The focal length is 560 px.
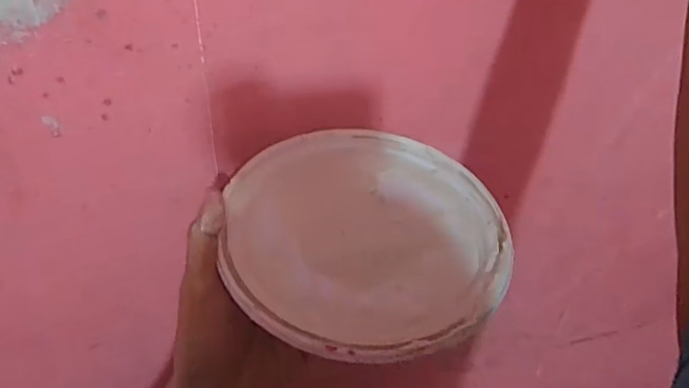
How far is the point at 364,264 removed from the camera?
0.334m

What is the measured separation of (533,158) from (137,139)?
360mm

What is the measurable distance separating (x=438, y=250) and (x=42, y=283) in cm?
33.8

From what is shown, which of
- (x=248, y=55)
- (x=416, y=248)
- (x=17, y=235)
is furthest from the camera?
(x=17, y=235)

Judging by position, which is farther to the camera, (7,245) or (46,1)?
(7,245)

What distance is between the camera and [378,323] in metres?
0.301

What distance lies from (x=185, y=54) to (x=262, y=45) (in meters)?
0.051

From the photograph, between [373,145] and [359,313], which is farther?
[373,145]

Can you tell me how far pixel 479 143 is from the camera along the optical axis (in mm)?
556

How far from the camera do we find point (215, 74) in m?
0.381

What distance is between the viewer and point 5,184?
389 mm

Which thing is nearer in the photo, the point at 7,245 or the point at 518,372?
the point at 7,245

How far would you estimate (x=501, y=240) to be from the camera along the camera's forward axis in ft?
1.125

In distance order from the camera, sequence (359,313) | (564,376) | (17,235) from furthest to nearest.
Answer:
(564,376), (17,235), (359,313)

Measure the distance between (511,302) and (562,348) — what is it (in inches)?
3.44

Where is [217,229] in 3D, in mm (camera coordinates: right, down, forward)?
(-73, 20, 320)

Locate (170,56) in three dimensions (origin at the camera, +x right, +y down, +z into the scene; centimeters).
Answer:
(-11.3, -9.0, 36.3)

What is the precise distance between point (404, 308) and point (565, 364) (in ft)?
1.783

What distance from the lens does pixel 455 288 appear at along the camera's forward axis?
31.8 cm

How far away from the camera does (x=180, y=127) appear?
1.316ft

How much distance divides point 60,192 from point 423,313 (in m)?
0.282

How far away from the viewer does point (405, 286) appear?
0.322 meters

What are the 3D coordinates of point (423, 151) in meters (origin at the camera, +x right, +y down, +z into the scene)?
(0.057, -0.031, 0.400)
